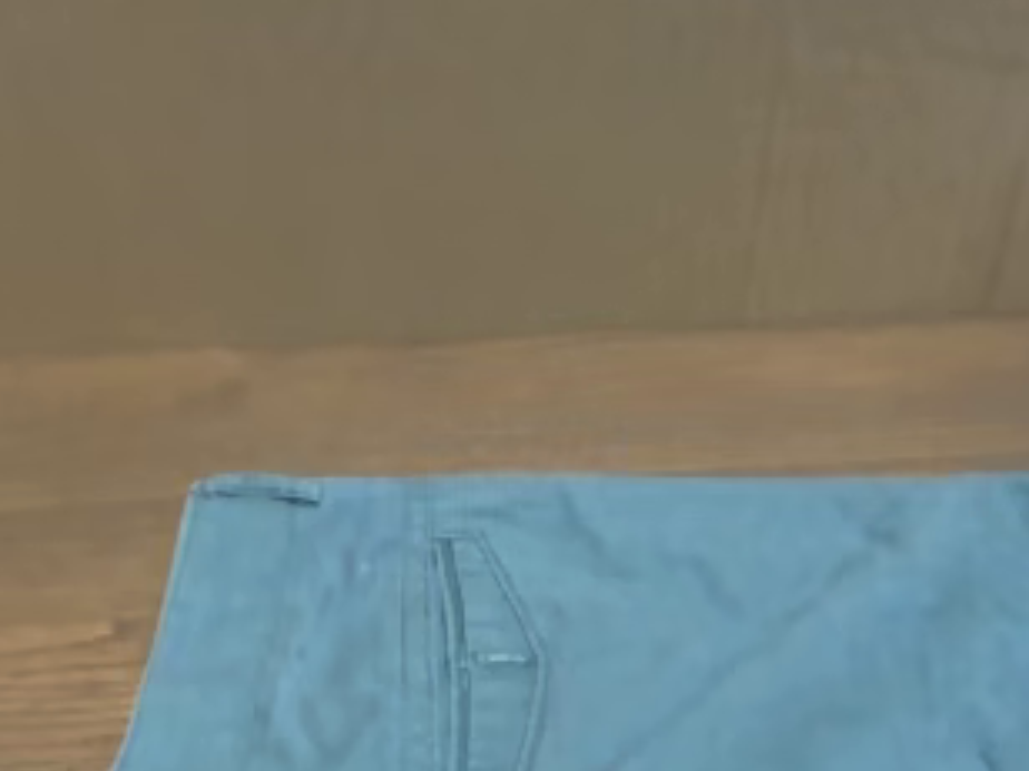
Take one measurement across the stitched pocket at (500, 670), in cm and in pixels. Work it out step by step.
True size ≈ 3.2 cm
Endpoints: (438, 673), (542, 669)
Size in pixels = √((542 − 438)² + (673 − 669)²) = 104 px
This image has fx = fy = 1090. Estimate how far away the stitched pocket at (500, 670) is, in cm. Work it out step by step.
Distance from the camera = focal length × true size ÷ size in pixels = 1090 × 3.2 ÷ 104 = 33.5 cm
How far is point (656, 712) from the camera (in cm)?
31.6
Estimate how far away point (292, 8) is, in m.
0.52
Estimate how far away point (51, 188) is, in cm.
55.7
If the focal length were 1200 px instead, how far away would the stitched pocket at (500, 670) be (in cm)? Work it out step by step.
Distance from the camera = focal length × true size ÷ size in pixels = 1200 × 3.2 ÷ 104 = 36.9 cm
